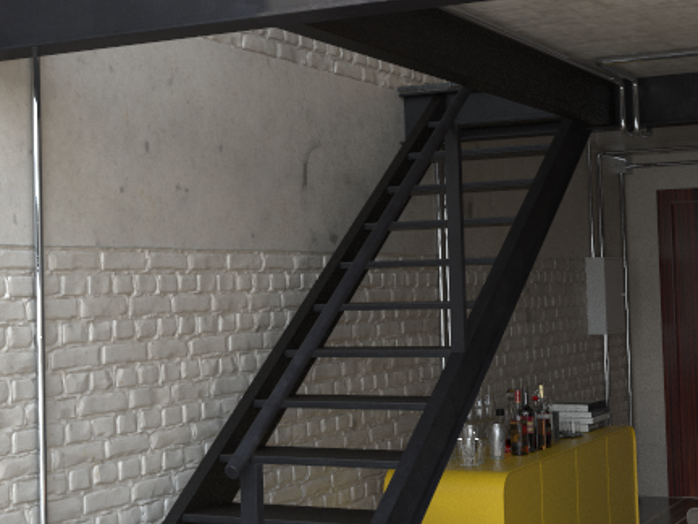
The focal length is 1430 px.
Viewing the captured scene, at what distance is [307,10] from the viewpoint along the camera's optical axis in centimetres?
350

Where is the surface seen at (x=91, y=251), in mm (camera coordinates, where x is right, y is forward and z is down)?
(-836, 4597, -34)

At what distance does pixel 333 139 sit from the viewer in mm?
6231

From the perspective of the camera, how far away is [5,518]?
13.7ft

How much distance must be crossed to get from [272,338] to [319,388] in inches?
18.2

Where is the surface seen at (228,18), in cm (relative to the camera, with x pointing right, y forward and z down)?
(-31, 360, -62)

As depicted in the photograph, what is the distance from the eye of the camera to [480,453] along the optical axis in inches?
254

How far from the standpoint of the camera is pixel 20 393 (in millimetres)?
4241

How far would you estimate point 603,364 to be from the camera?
9.97 m

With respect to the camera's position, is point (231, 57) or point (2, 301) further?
point (231, 57)

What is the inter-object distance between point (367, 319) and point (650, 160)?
471 cm

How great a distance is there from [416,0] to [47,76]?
147 centimetres

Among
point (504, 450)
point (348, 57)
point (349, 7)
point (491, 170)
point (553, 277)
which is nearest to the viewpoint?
point (349, 7)

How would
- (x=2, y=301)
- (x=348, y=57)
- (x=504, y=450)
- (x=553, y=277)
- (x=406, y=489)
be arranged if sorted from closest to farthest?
1. (x=2, y=301)
2. (x=406, y=489)
3. (x=348, y=57)
4. (x=504, y=450)
5. (x=553, y=277)

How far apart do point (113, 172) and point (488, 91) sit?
1.41 meters

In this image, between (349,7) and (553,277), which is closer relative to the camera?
(349,7)

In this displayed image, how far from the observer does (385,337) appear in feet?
21.9

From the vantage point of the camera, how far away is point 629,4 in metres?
4.72

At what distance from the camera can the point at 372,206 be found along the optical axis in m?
6.06

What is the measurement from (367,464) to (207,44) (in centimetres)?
171

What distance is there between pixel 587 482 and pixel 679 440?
11.4ft

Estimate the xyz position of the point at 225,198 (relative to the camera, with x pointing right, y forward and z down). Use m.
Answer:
(-0.47, 5.37, -0.24)

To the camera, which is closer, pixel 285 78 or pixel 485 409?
pixel 285 78
